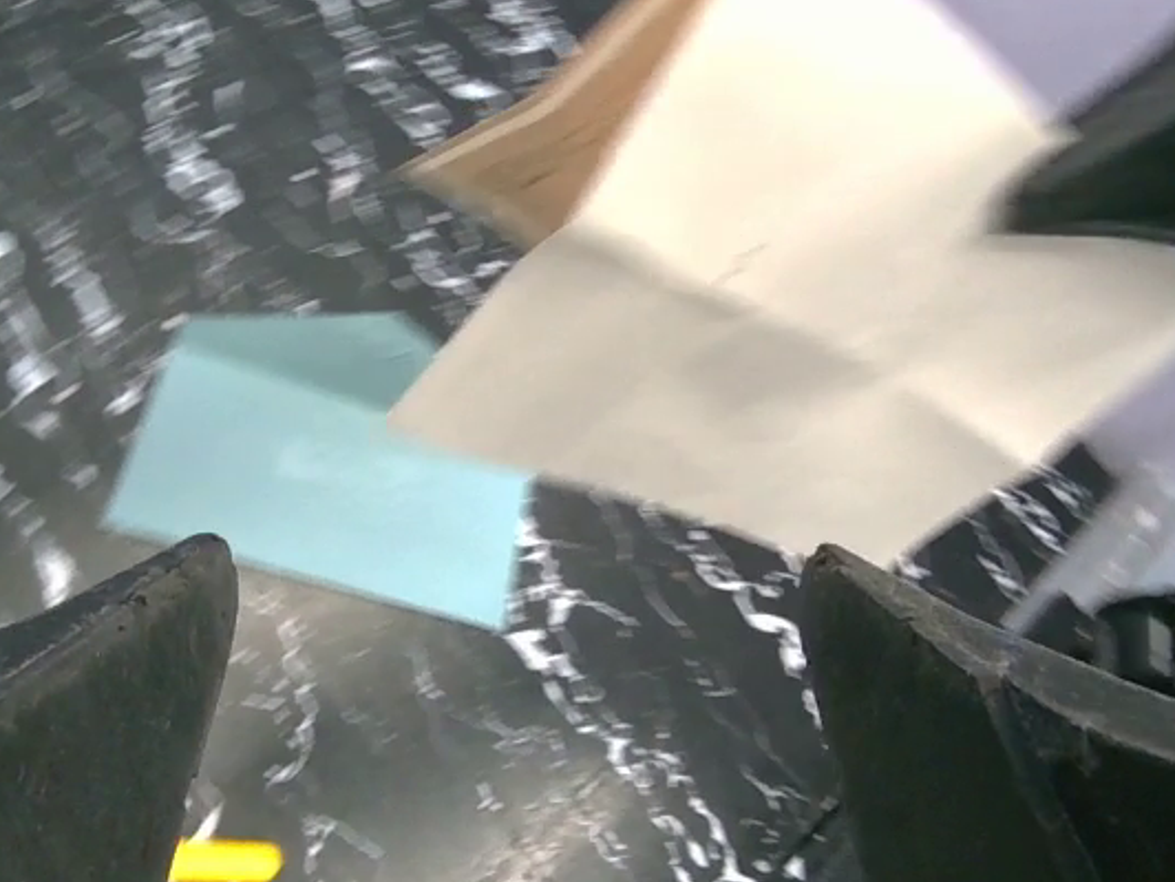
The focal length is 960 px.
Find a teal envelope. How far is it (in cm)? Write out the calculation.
Location: (268, 463)
Edge pixels: (153, 395), (526, 494)
Span in the image = sqrt((526 - 153)^2 + (494 - 395)^2) = 386 px
Actual span ≈ 21.9 cm
Depth = focal length * actual span / span in the image = 960 * 21.9 / 386 = 54.5 cm
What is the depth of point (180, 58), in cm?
60.7
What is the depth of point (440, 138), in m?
0.663
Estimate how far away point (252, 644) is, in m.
0.486
